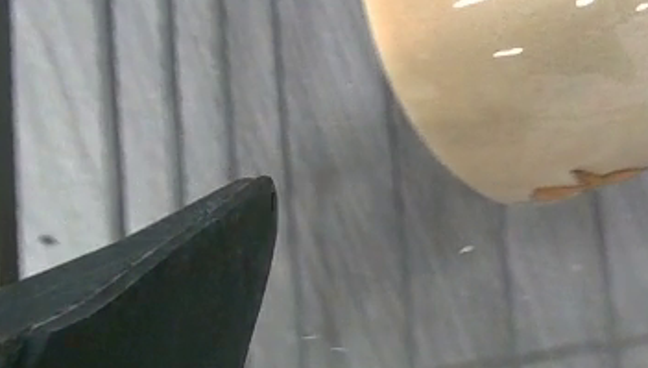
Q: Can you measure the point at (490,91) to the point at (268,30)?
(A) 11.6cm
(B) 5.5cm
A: (A) 11.6cm
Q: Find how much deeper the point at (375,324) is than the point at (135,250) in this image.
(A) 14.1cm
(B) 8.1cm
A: (A) 14.1cm
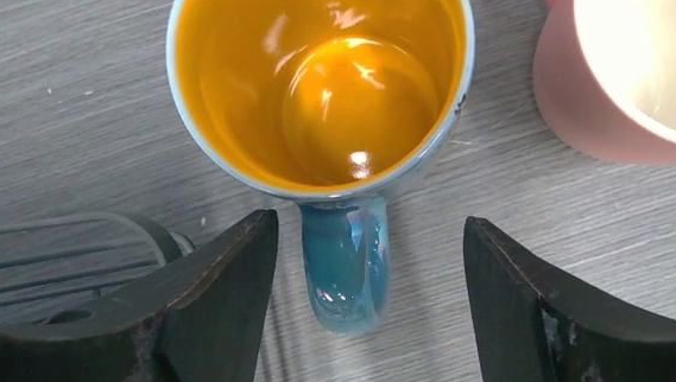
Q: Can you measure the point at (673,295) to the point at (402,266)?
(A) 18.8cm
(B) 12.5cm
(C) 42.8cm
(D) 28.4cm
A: (B) 12.5cm
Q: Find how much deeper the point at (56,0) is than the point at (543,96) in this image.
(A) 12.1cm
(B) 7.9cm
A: (B) 7.9cm
